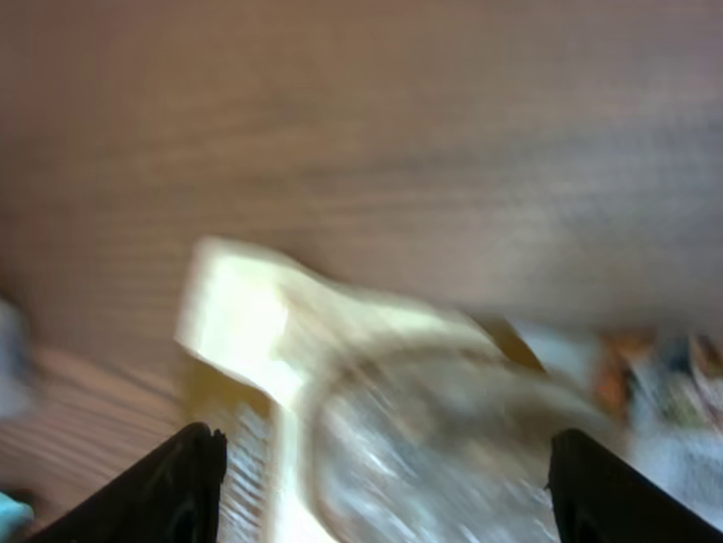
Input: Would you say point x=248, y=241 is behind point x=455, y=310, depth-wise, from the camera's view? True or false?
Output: true
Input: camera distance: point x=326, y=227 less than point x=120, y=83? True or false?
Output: true
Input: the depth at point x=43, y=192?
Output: about 10.6in
